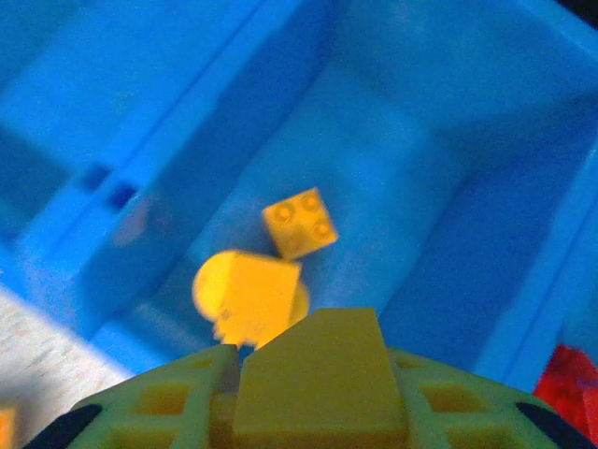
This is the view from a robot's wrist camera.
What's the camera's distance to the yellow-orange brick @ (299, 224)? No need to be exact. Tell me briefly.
About 0.20 m.
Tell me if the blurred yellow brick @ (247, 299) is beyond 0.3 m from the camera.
Nope
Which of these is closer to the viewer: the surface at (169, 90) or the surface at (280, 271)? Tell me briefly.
The surface at (169, 90) sits closer.
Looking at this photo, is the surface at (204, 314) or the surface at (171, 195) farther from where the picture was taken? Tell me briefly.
It would be the surface at (204, 314).
